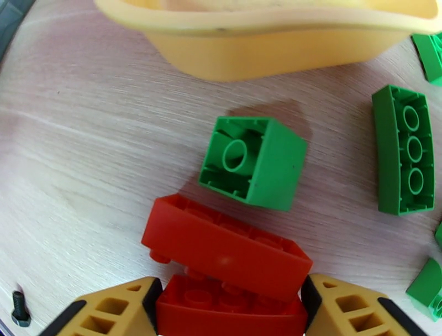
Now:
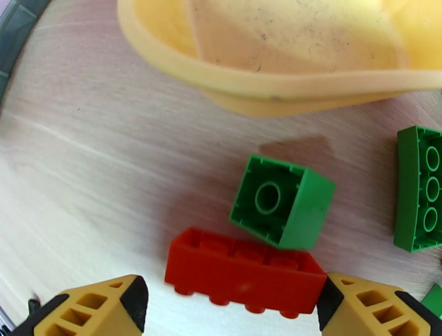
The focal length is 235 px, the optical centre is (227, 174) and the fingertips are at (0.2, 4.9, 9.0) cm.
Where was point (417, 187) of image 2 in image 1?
[397, 145]
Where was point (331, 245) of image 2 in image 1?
[311, 212]
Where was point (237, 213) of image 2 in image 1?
[206, 176]
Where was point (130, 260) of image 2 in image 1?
[104, 236]
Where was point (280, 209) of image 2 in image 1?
[247, 164]
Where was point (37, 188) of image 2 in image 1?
[19, 173]
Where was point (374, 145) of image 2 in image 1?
[349, 109]
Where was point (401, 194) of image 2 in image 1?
[381, 157]
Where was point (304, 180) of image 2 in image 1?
[269, 130]
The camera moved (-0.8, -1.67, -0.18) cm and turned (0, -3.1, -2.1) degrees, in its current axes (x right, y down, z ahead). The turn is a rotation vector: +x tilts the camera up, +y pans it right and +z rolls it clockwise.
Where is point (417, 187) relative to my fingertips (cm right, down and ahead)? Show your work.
Same point in image 1: (397, 145)
Lens distortion: too large to triangulate
Estimated depth ≈ 8.3 cm
Right of the camera ≈ 9.3 cm
Down from the camera ≈ 0.6 cm
Offset = (right, down, depth) − fingertips = (9.3, 0.6, 8.3) − (0.2, 4.9, 9.0) = (9.1, -4.3, -0.7) cm
Between the fingers? no
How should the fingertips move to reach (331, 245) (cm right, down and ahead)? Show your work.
Same point in image 1: (311, 212)
Lens distortion: too large to triangulate
Estimated depth ≈ 10.8 cm
Right of the camera ≈ 5.4 cm
Down from the camera ≈ 3.7 cm
Offset = (right, down, depth) − fingertips = (5.4, 3.7, 10.8) − (0.2, 4.9, 9.0) = (5.2, -1.2, 1.8) cm
Between the fingers? no
